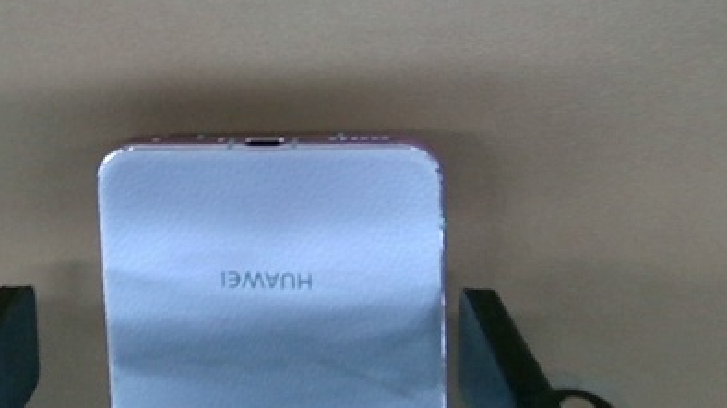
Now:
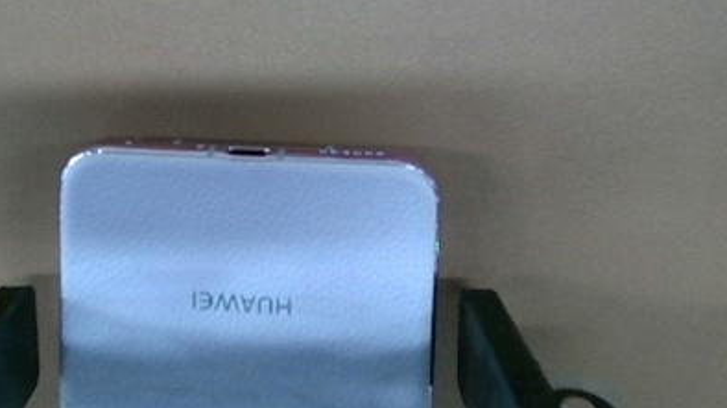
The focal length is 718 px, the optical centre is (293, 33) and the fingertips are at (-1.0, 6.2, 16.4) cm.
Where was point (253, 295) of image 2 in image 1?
[277, 272]
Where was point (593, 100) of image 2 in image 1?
[586, 78]
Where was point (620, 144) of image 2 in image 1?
[614, 118]
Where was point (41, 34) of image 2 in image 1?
[71, 44]
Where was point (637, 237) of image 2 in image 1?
[635, 204]
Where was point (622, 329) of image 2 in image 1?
[626, 294]
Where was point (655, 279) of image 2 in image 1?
[655, 245]
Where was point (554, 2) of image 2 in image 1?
out of view
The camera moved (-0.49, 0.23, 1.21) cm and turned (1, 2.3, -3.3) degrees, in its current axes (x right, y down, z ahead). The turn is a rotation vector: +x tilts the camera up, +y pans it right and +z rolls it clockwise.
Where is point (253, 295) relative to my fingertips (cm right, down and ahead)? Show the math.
Match in image 1: (277, 272)
Lens distortion: small, but the shift is too small to rely on once the turn is undone
Depth by eye ≈ 13.5 cm
Right of the camera = (x - centre x) × depth / focal length = (253 - 293) × 13.5 / 718 = -0.8 cm
Down from the camera = (y - centre y) × depth / focal length = (295 - 33) × 13.5 / 718 = 4.9 cm
From the fingertips = (right, down, depth) - fingertips = (-0.8, 4.9, 13.5) - (-1.0, 6.2, 16.4) = (0.2, -1.3, -2.9) cm
Between the fingers? maybe
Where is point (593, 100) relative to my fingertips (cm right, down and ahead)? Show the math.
Match in image 1: (586, 78)
Lens distortion: small
Without the rotation = (586, 78) rotated by (-1, -2.3, 3.3) degrees = (550, 106)
Parallax in x = 550 - 593 = -43 px
Pixels from centre = 550 - 293 = 257 px
Depth = (focal length × move right - pixels from centre × move ahead) / parallax = (718 × (-0.49) - 257 × 1.21) / (-43) = (-351.82 - 310.97) / (-43) = -662.79 / (-43) = 15.4 cm
Right of the camera = (x - centre x) × depth / focal length = (593 - 293) × 15.4 / 718 = 6.4 cm
Down from the camera = (y - centre y) × depth / focal length = (100 - 33) × 15.4 / 718 = 1.4 cm
From the fingertips = (right, down, depth) - fingertips = (6.4, 1.4, 15.4) - (-1.0, 6.2, 16.4) = (7.4, -4.8, -1.0) cm
Between the fingers? no
